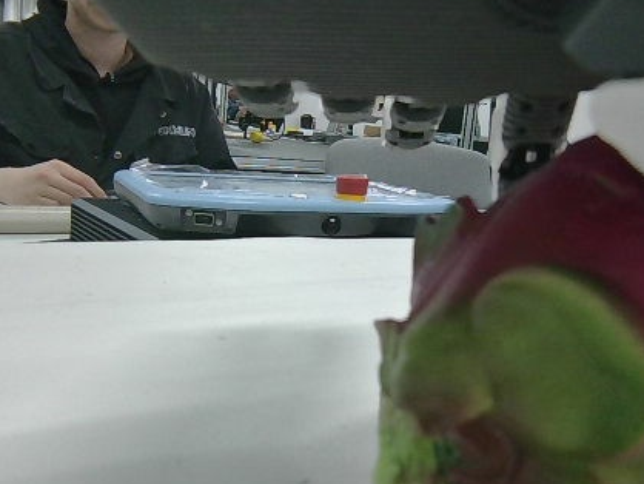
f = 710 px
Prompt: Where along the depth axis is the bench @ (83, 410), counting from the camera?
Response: Approximately 0.210 metres.

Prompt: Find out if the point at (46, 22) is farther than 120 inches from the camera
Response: No.

